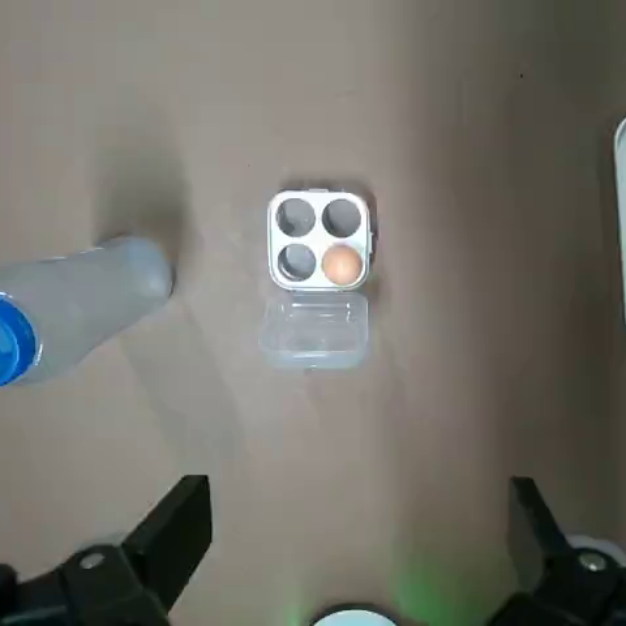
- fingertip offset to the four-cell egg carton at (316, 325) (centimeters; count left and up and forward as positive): (7, 0, 36)
